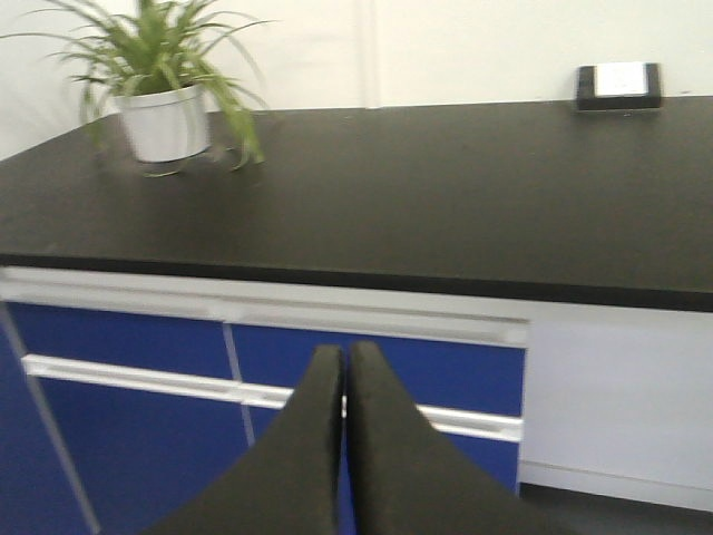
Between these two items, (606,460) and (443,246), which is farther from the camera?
(606,460)

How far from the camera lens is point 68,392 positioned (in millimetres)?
920

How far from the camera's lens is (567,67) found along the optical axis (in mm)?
1131

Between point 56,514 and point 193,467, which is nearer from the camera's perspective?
point 193,467

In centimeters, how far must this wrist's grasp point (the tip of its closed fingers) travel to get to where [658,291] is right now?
50.8

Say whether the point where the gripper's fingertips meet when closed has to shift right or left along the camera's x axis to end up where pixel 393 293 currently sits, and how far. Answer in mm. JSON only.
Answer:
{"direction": "right", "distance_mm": 55}

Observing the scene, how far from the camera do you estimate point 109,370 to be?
819 millimetres

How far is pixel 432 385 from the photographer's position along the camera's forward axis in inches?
26.25

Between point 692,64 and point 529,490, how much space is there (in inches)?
40.91

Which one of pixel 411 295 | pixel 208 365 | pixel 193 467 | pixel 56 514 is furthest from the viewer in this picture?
pixel 56 514

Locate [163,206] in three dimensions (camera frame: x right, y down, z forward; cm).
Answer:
(-26.4, -5.2, 80.6)

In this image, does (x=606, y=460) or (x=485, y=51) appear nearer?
(x=485, y=51)

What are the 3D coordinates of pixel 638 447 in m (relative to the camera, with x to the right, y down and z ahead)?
(0.647, 0.451, 1.211)

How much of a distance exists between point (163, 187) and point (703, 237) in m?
0.73

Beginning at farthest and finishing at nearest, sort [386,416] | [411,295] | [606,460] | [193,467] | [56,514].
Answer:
[606,460], [56,514], [193,467], [411,295], [386,416]

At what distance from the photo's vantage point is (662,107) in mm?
1038

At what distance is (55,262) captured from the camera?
0.75 m

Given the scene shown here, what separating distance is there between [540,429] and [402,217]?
0.81 meters

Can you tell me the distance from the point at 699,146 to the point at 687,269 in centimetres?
38.1

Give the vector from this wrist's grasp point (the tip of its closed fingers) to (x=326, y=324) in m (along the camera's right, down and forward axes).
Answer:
(-0.020, 0.070, 0.541)

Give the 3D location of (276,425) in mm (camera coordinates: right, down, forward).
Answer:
(-10, 28, 83)

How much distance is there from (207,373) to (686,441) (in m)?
1.02

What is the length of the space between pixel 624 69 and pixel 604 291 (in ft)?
2.34

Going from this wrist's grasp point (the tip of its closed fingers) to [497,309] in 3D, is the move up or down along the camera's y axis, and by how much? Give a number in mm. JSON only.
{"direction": "down", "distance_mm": 41}

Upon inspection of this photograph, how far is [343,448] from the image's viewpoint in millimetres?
108

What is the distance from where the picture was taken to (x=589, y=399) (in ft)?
3.82

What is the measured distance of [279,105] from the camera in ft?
4.06
